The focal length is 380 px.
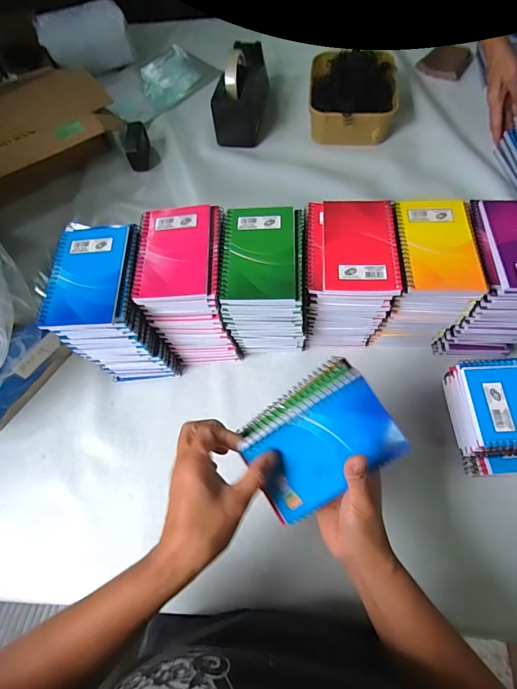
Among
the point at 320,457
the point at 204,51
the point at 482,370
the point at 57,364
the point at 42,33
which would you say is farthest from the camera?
the point at 204,51

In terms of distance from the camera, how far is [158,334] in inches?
19.10

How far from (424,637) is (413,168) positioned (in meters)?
0.715

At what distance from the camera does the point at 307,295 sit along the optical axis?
418 millimetres

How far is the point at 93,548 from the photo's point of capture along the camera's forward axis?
18.14 inches

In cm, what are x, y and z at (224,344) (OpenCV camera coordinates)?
(-4.6, 0.0, 50.5)

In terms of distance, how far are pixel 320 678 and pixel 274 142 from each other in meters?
0.795

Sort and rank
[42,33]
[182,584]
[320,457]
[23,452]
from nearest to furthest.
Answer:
[182,584] < [320,457] < [23,452] < [42,33]

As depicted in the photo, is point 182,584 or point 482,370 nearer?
point 182,584

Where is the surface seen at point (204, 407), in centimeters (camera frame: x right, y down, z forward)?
(-7.5, 8.8, 52.4)

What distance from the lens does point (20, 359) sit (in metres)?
0.500

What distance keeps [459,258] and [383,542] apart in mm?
301

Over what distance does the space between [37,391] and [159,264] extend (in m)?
0.292

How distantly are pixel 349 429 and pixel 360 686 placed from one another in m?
0.175

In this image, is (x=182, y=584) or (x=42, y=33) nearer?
(x=182, y=584)

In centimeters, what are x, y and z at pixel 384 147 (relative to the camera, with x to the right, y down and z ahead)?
(24.2, -37.9, 72.4)

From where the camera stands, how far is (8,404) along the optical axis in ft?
1.717

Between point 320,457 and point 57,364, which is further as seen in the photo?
point 57,364

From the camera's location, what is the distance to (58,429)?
523 mm

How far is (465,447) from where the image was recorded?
1.346 feet

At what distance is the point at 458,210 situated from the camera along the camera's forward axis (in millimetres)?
444

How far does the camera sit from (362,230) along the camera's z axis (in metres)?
0.431

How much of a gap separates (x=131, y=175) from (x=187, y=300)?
1.506 ft
